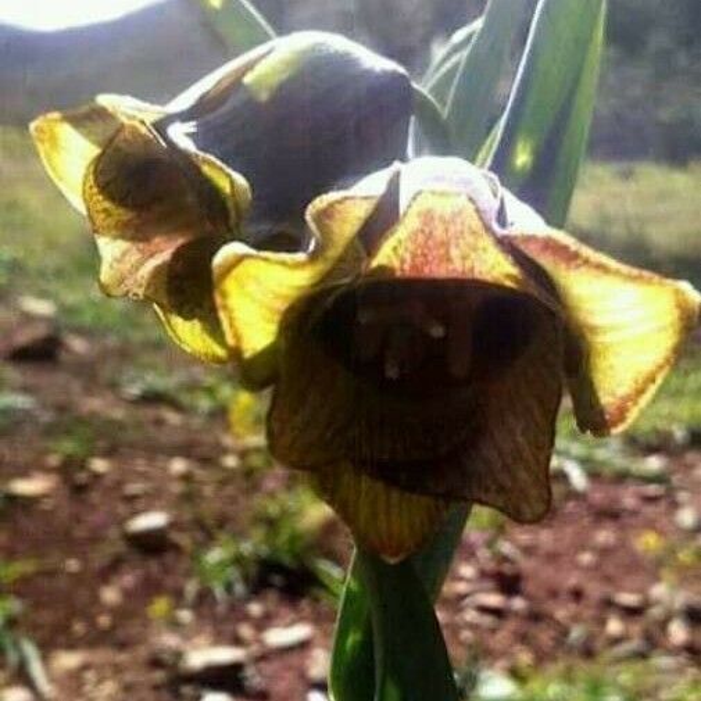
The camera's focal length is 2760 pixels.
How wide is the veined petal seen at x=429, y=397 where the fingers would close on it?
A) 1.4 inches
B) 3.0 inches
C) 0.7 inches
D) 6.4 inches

C)

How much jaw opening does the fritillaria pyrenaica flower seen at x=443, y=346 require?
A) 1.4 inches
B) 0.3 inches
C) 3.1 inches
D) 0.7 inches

A)

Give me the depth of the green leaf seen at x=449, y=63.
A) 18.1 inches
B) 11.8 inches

B)

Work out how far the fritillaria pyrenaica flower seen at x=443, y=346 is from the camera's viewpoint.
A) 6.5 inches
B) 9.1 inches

B)

